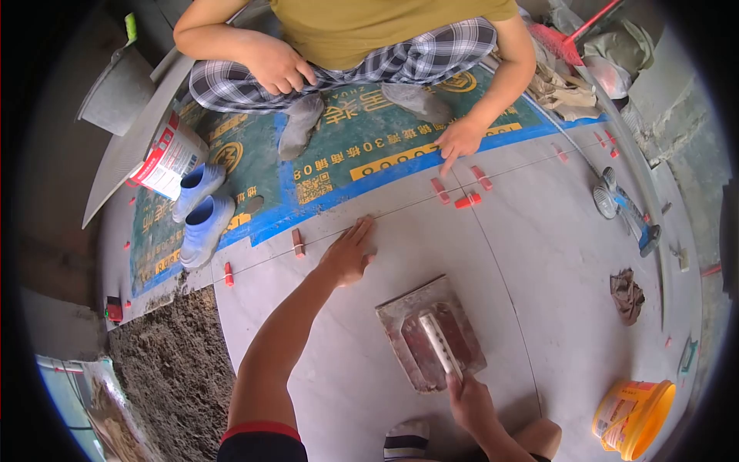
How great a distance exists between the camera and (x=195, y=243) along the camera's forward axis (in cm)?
53.5

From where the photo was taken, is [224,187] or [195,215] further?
[224,187]

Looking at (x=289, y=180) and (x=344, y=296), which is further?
(x=289, y=180)

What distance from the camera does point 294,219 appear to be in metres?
0.59

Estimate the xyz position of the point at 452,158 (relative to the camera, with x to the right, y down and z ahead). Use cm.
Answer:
(18.1, -19.3, 53.5)

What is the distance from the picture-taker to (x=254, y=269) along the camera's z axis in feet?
1.86

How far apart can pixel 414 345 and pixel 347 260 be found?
0.717 feet

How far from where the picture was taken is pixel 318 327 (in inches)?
20.07

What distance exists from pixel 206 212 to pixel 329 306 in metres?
0.45

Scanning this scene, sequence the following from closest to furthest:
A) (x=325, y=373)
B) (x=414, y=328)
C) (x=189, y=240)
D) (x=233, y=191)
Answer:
1. (x=414, y=328)
2. (x=325, y=373)
3. (x=189, y=240)
4. (x=233, y=191)

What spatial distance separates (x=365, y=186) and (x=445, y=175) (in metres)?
0.21

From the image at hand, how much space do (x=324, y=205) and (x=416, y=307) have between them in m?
0.34

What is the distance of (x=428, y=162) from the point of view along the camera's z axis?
58.5 cm

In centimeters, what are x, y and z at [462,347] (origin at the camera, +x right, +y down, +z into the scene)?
(16.1, 21.0, 39.8)

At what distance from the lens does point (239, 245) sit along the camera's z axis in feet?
1.95

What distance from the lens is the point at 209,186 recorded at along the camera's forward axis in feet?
2.02

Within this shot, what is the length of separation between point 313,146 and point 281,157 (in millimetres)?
99

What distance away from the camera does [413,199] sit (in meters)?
0.56

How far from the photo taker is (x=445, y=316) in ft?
1.35

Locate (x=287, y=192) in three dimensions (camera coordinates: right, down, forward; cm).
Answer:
(-25.0, -12.3, 61.1)

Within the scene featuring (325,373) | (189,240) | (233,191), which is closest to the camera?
(325,373)

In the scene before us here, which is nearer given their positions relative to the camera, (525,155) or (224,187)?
(525,155)

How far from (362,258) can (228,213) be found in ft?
1.42
